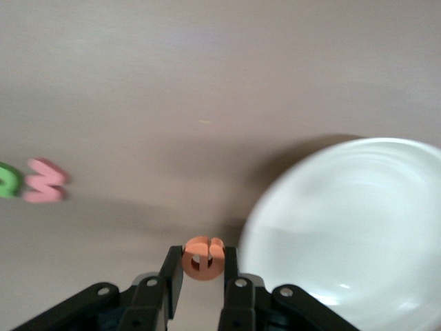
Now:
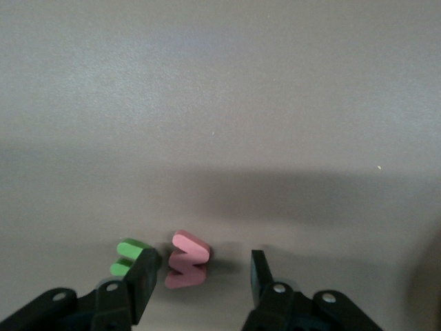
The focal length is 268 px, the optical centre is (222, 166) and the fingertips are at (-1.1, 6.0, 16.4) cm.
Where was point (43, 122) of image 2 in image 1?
out of view
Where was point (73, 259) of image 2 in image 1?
out of view
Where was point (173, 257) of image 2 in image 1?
[33, 178]
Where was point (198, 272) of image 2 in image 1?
[54, 191]
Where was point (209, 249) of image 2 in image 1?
[67, 175]
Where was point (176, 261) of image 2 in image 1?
[35, 182]
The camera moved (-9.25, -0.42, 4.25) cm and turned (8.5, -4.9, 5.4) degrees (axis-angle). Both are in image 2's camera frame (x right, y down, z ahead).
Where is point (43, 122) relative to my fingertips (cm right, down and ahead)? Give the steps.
Same point in image 1: out of view, so can't triangulate
Depth by eye ≈ 16.3 cm
Right of the camera ≈ -11.1 cm
Down from the camera ≈ -2.7 cm
From the fingertips = (right, down, depth) - fingertips = (-11.1, -2.7, 16.3) - (-1.1, 6.0, 16.4) = (-10.0, -8.7, -0.1) cm
Would the fingertips close on that exact spot? no
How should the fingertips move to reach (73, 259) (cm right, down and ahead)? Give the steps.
Same point in image 1: out of view, so can't triangulate
Depth by eye ≈ 17.2 cm
Right of the camera ≈ -9.7 cm
Down from the camera ≈ 6.1 cm
From the fingertips = (right, down, depth) - fingertips = (-9.7, 6.1, 17.2) - (-1.1, 6.0, 16.4) = (-8.6, 0.1, 0.8) cm
Would the fingertips close on that exact spot? no
